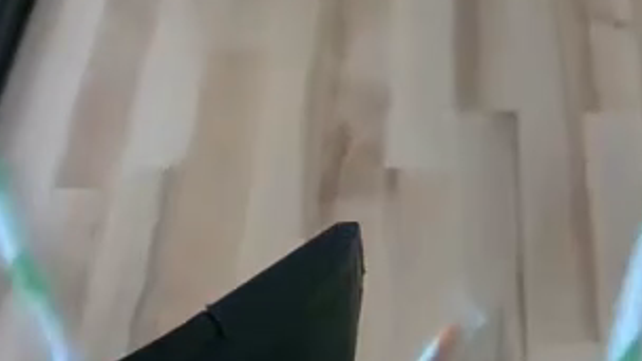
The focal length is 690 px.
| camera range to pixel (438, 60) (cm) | 47.6 |
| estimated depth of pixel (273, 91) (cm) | 48.8 |
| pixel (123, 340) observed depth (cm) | 43.3 |
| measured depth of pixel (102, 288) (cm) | 44.8 |
